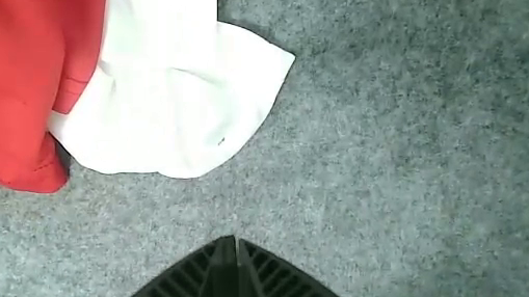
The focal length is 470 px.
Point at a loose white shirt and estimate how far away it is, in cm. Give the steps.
Pixel: (178, 96)
Opposite edges: (105, 28), (280, 89)
Size in the image = √((280 − 105)² + (89 − 28)²) = 185 px
True size ≈ 7.7 cm
Depth = focal length × true size / size in the image = 470 × 7.7 / 185 = 19.6 cm
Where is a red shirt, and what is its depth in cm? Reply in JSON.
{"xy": [6, 44], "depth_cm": 15.4}
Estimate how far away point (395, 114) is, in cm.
21.7
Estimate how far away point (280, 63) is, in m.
0.209
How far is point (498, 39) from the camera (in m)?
0.208
